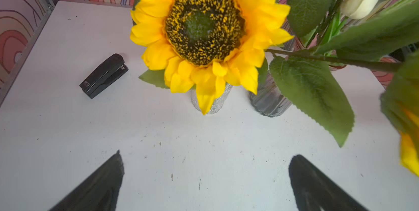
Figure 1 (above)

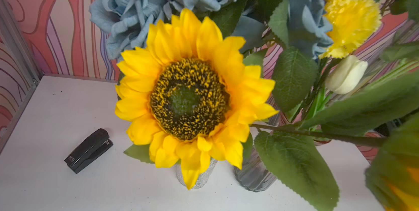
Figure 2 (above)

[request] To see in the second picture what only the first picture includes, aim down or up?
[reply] Down.
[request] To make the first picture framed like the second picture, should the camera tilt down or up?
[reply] Up.
